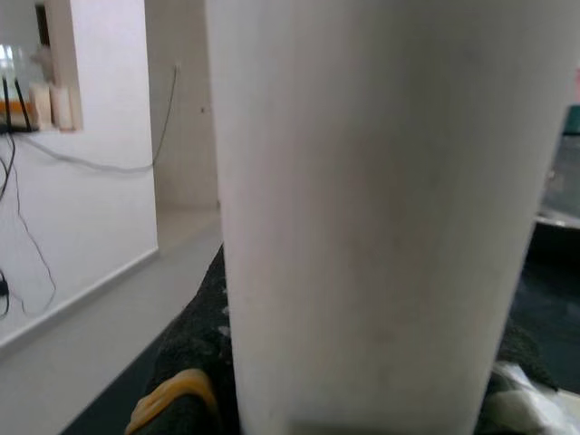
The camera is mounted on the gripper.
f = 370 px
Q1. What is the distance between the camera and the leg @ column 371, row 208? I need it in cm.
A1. approximately 4.8 centimeters

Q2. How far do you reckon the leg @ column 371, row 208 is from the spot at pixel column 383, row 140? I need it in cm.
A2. approximately 0.9 centimeters

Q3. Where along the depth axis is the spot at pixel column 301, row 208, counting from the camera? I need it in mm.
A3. approximately 50 millimeters

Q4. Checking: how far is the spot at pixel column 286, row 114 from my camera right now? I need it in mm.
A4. approximately 47 millimeters

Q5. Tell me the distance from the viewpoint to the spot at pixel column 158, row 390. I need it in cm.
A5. approximately 6.2 centimeters

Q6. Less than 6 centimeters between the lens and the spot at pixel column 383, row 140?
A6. yes

